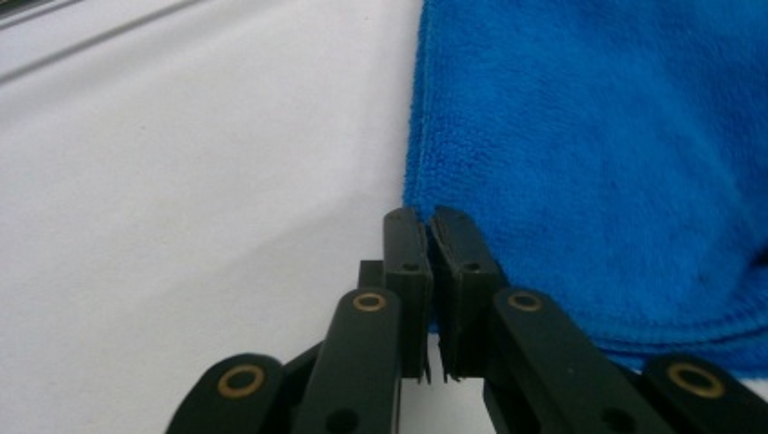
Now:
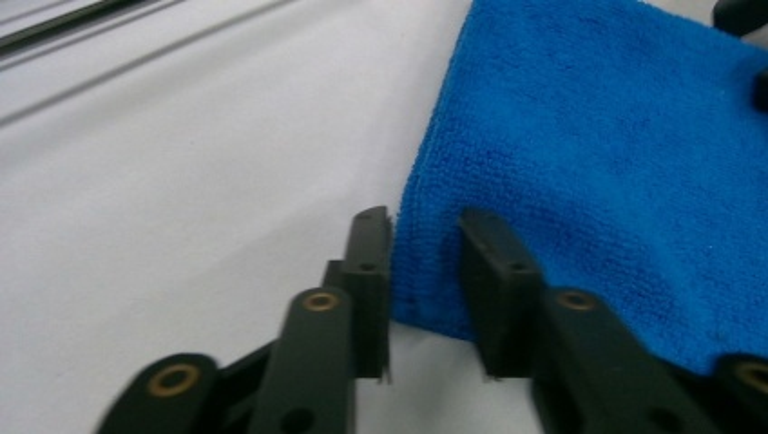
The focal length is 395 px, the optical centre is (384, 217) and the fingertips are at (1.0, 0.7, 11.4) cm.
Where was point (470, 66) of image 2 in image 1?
[444, 59]
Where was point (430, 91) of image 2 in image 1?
[404, 84]
